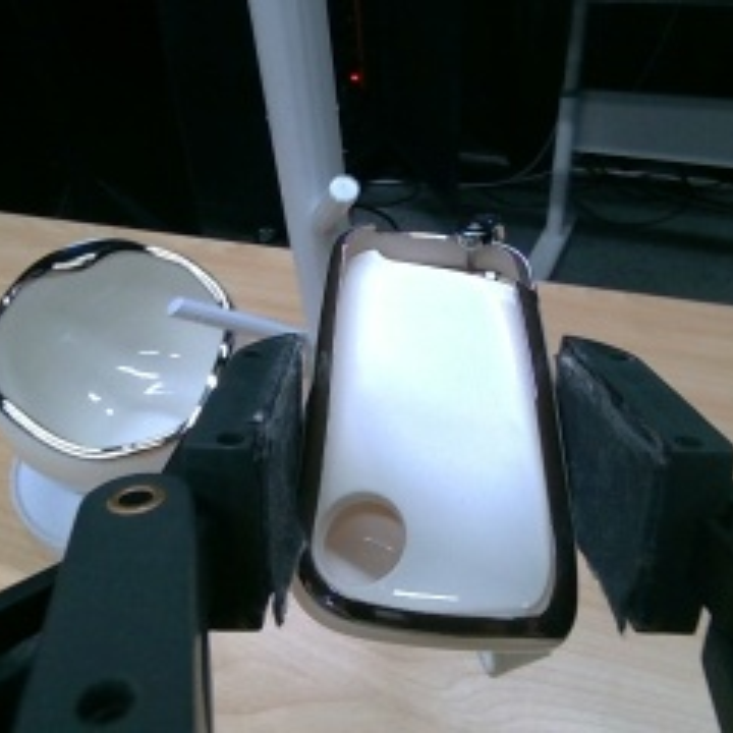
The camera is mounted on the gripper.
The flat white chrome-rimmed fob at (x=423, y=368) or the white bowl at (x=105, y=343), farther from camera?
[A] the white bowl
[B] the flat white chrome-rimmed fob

[A]

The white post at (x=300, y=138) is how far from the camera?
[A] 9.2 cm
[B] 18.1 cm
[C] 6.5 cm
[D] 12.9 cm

[B]

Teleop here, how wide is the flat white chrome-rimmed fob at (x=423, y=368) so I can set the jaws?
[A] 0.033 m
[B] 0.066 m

[A]

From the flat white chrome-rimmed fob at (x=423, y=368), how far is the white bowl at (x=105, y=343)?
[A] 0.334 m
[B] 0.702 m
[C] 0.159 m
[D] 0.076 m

[A]

